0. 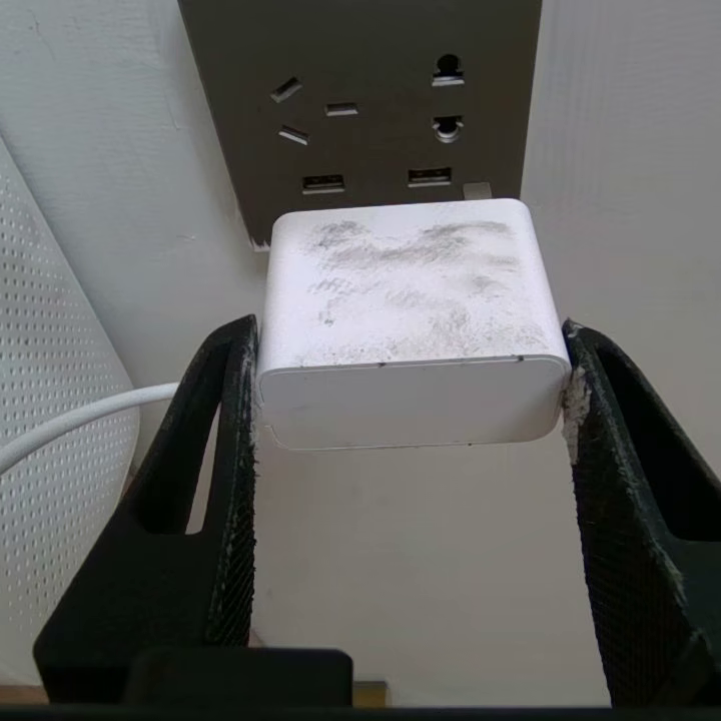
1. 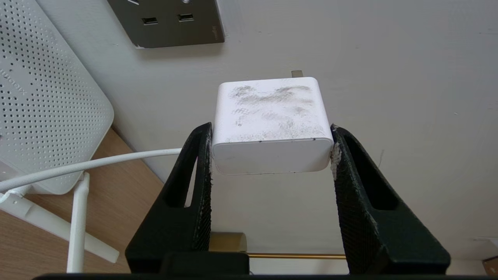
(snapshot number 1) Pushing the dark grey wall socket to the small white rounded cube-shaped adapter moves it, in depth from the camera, closer
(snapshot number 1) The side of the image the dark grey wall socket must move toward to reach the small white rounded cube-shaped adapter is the right.
